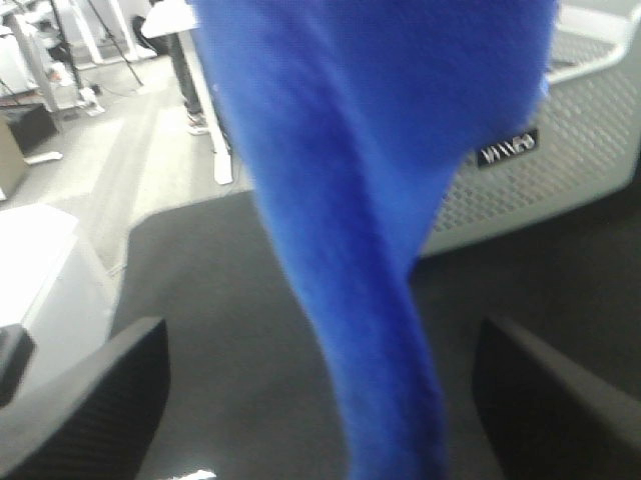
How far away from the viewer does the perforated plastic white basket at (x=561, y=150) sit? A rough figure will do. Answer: 46 cm
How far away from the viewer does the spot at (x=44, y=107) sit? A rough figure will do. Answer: 323 cm
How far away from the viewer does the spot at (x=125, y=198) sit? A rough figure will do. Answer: 236 cm
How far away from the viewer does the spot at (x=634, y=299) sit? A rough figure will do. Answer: 40 cm
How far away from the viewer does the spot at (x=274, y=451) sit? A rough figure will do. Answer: 35 cm
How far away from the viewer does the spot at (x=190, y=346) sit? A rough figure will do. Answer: 44 cm
